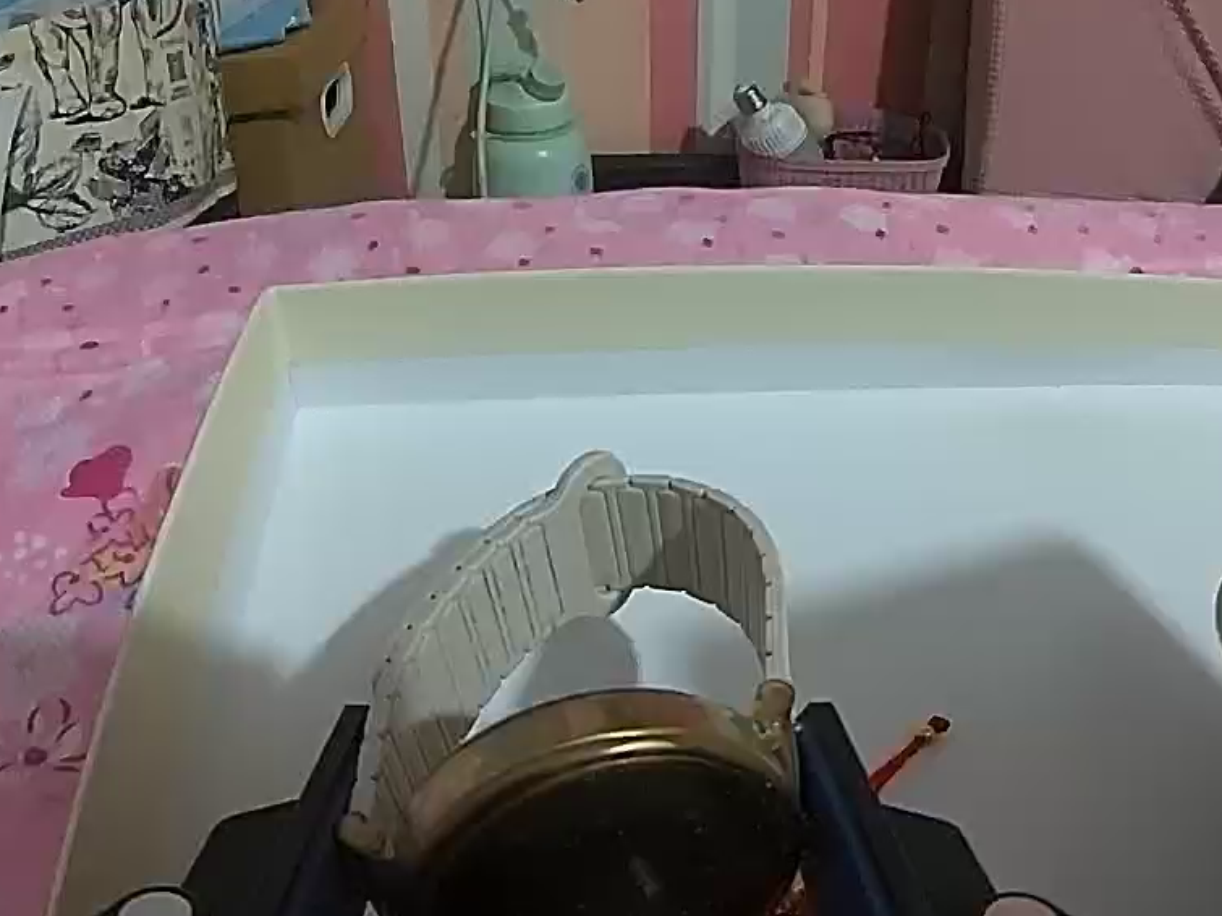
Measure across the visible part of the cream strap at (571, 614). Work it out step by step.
Real size ~ 5.8 cm
Opposite edges: (369, 701), (765, 532)
Size in the image = sqrt((765 - 369)**2 + (701 - 532)**2) = 431 px
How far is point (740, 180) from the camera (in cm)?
92.3
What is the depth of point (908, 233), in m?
0.286
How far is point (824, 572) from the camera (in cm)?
19.4
